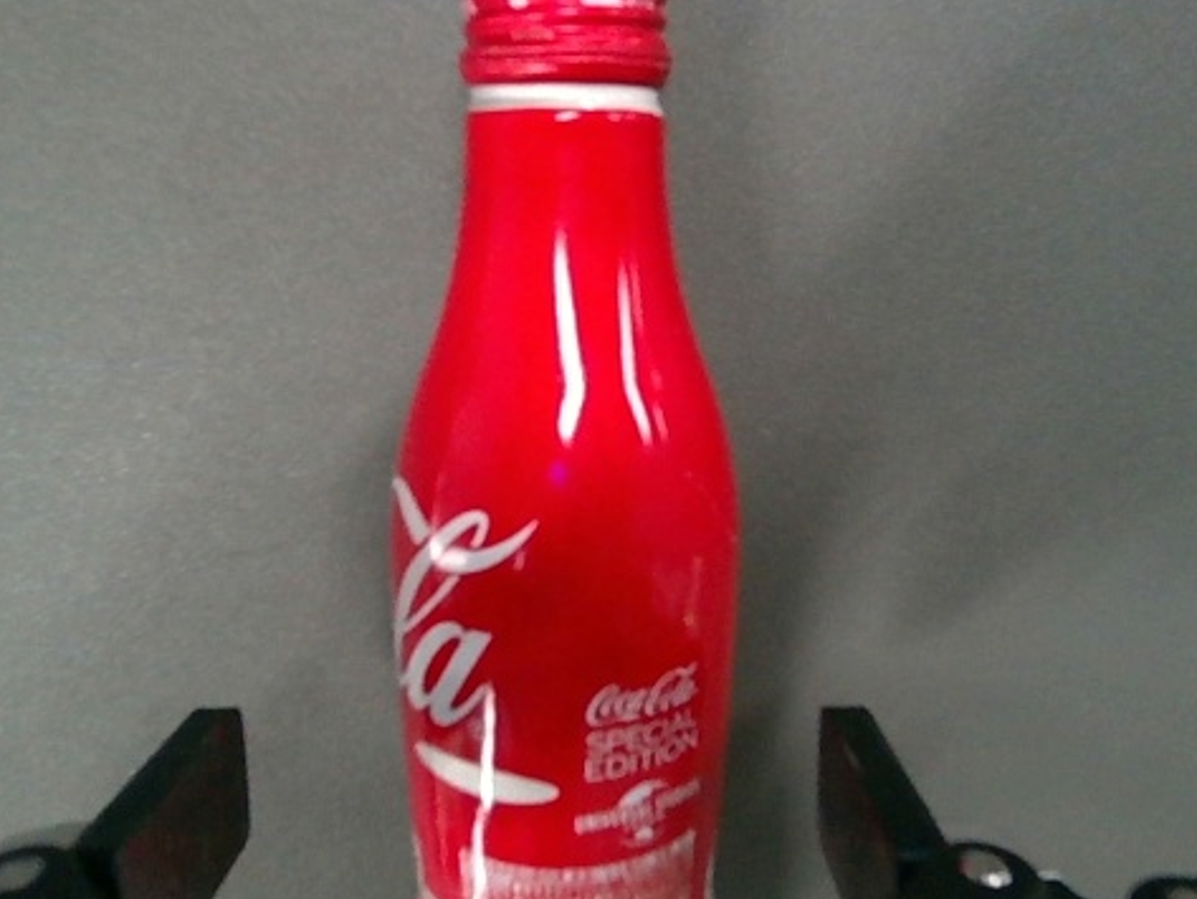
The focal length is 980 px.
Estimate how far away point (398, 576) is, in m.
0.13
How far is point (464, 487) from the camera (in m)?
0.12
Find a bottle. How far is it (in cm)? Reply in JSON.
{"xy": [563, 490], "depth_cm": 11.7}
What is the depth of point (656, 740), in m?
0.12
